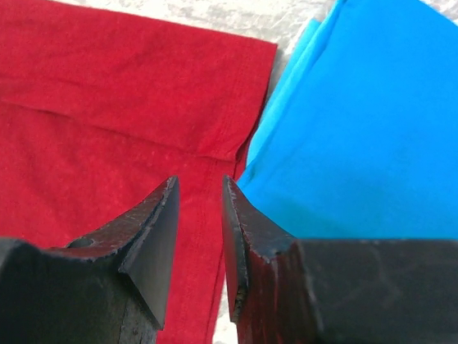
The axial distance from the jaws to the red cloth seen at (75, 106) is 10.6 cm.
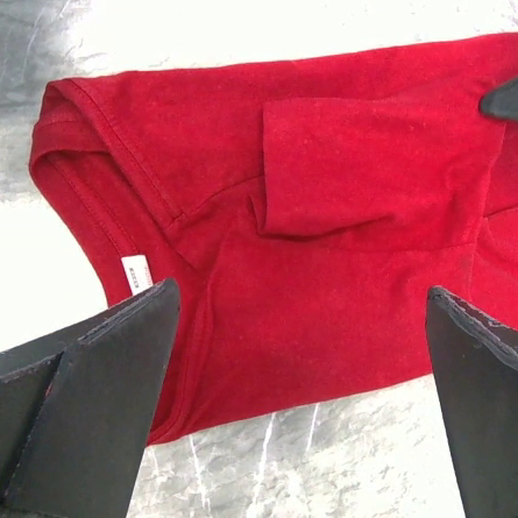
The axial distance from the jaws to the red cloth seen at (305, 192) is 13.3 cm.
